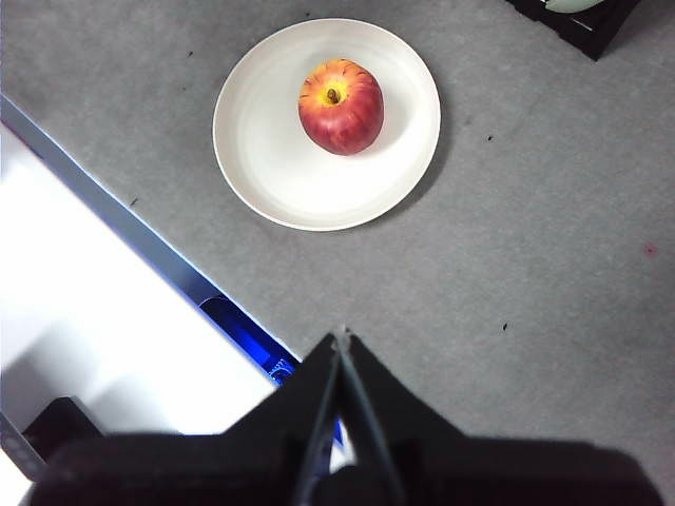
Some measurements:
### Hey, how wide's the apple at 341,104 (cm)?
6.8

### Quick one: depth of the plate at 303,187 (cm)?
42.5

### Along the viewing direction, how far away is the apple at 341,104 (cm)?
37.4

